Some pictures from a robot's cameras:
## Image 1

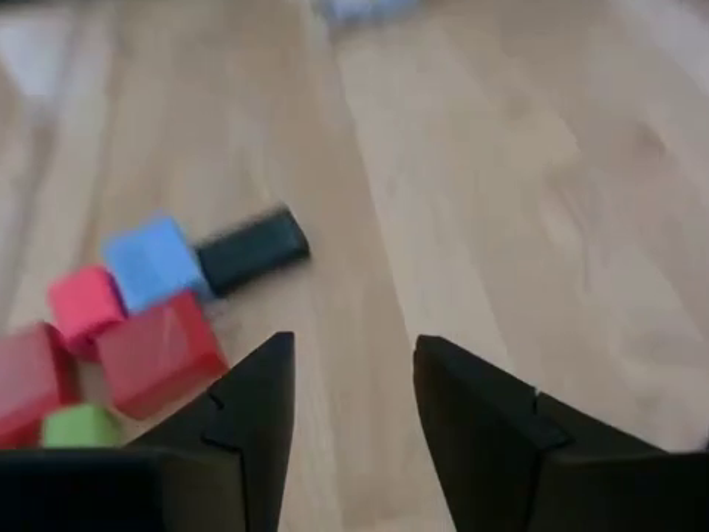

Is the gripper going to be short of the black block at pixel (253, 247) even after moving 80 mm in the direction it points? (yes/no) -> yes
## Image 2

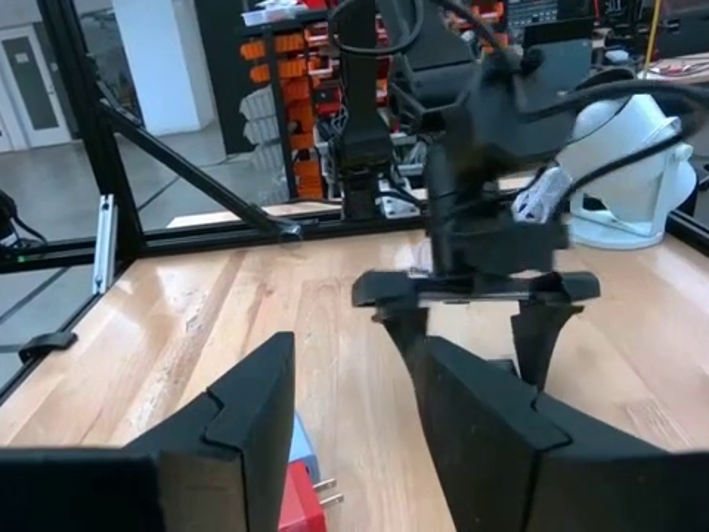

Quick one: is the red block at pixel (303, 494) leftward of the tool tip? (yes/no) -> yes
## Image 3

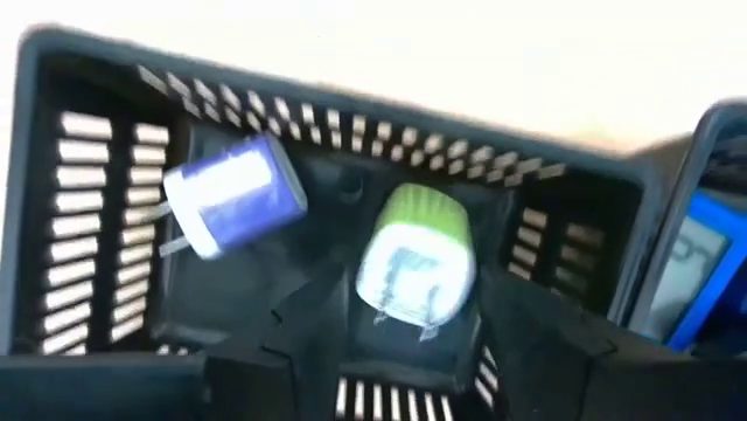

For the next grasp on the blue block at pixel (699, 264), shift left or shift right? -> right
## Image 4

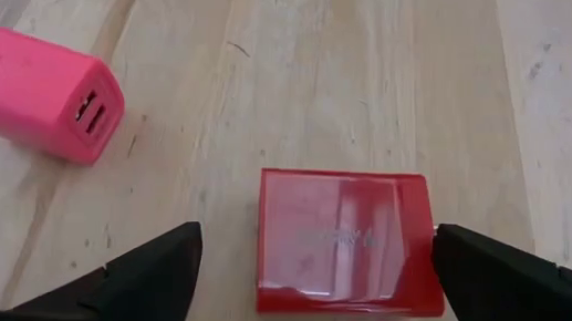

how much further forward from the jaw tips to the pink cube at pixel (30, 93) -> roughly 16 mm
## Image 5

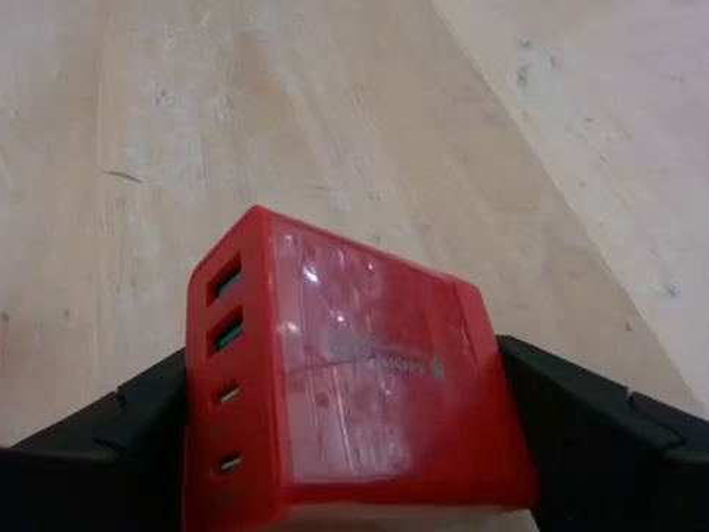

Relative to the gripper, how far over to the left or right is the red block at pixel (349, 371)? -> left: 4 mm
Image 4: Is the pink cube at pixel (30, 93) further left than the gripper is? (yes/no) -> yes
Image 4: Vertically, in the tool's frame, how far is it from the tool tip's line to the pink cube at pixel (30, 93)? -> up: 41 mm
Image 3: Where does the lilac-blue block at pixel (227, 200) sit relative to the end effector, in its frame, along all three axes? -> left: 57 mm / up: 18 mm / forward: 17 mm
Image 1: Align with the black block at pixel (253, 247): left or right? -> left
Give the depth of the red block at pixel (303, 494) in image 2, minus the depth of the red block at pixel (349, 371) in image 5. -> 213 mm
